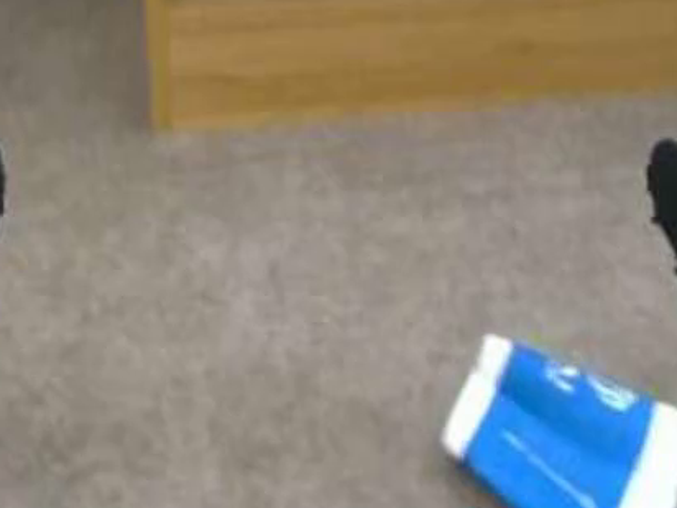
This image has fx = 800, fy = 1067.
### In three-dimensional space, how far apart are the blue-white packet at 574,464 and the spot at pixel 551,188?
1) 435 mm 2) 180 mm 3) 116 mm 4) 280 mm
4) 280 mm

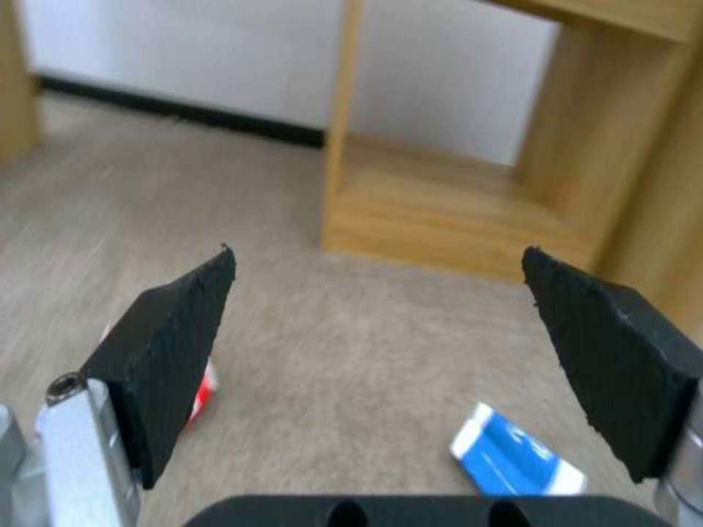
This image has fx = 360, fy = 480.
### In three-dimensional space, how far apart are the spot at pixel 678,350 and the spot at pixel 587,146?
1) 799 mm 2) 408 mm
1) 799 mm

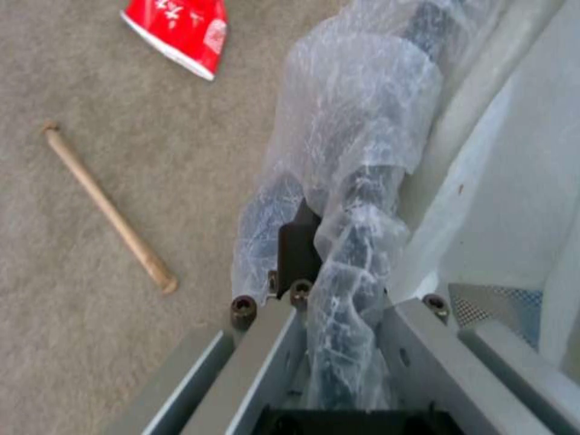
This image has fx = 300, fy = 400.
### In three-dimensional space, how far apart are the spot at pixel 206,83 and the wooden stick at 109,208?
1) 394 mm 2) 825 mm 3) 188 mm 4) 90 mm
3) 188 mm

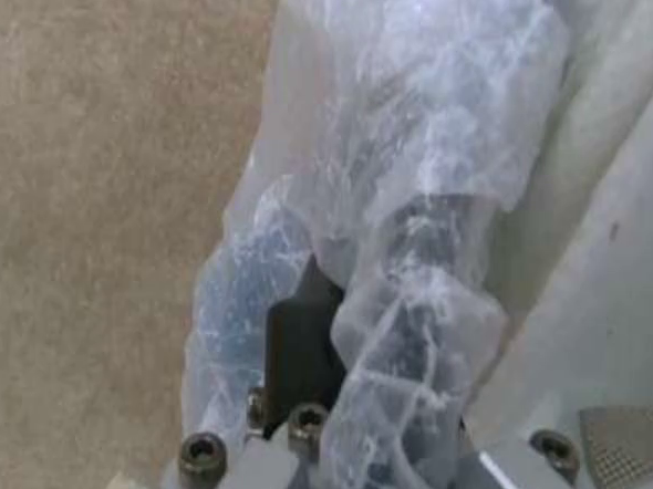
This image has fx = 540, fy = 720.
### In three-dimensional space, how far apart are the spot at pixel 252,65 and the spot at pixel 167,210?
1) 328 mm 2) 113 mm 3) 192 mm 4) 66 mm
2) 113 mm

